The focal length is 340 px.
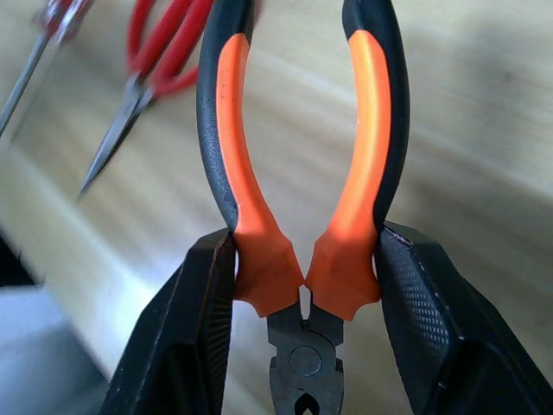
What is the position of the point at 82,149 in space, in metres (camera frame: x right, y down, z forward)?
(-0.127, -0.039, 0.227)

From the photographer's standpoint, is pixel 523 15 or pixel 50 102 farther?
pixel 50 102

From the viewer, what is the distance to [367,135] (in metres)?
0.085

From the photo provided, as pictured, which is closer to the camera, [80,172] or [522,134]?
[522,134]

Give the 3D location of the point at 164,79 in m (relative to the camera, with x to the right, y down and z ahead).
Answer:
(-0.064, -0.076, 0.201)

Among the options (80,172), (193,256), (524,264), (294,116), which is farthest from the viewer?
(80,172)

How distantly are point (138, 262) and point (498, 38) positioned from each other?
0.202m

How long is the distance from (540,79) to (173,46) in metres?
0.183

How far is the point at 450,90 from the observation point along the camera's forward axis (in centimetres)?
14.3

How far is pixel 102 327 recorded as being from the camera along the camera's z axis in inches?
7.42

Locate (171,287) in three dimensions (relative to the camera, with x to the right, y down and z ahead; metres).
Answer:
(-0.020, 0.016, 0.068)

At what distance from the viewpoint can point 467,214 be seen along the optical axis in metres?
0.133

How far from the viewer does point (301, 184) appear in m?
0.158

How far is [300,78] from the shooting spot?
0.558 feet

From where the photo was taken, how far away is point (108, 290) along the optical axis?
19.3cm

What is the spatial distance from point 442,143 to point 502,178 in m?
0.026

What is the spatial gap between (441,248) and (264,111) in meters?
0.125

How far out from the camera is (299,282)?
90 mm

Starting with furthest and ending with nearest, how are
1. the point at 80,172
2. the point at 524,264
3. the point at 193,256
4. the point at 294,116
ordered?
the point at 80,172
the point at 294,116
the point at 524,264
the point at 193,256

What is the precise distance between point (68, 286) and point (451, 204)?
21.4cm

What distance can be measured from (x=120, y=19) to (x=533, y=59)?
0.243 meters

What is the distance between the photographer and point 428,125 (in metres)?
0.144

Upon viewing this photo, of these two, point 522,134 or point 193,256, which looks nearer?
point 193,256
